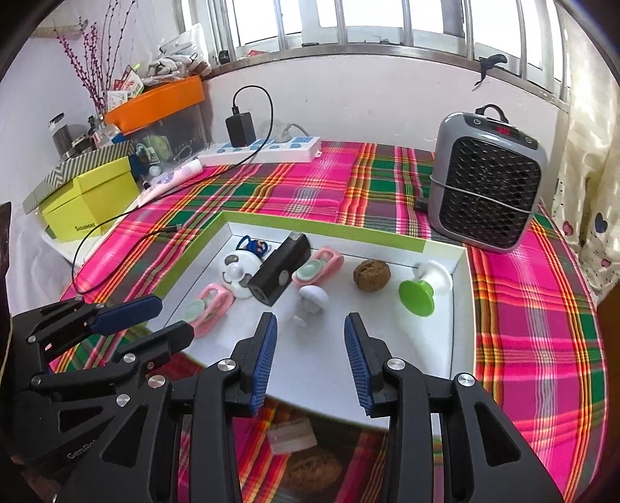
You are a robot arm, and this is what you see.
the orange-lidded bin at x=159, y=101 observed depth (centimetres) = 35
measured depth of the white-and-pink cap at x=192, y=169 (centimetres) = 39
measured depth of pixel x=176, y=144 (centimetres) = 47
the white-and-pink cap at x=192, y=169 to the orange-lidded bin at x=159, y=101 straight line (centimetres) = 20
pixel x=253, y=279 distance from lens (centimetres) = 18
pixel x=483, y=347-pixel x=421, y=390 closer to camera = pixel x=421, y=390
